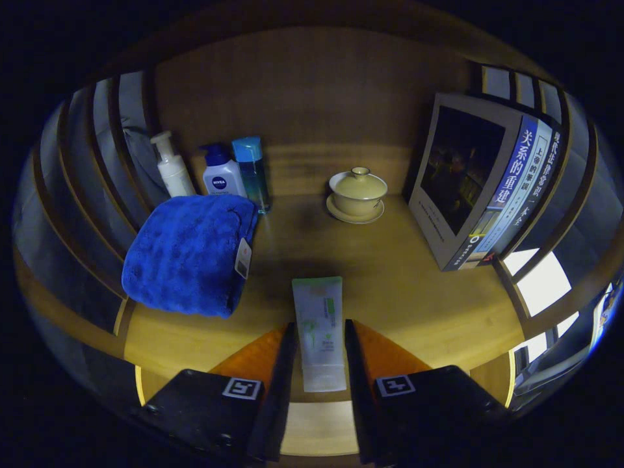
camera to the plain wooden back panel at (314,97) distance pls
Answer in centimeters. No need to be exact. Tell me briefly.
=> Along the camera's viewing axis, the plain wooden back panel at (314,97) is 25 centimeters out.
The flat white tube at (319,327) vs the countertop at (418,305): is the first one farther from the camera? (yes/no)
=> no
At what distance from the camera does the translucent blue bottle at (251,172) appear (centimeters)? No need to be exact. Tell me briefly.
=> In camera coordinates, the translucent blue bottle at (251,172) has a depth of 29 centimeters.
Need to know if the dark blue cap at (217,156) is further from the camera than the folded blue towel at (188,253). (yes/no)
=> yes
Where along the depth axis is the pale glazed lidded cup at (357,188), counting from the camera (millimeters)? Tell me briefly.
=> The pale glazed lidded cup at (357,188) is at a depth of 280 millimeters.
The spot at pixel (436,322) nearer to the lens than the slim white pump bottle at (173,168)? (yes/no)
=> yes
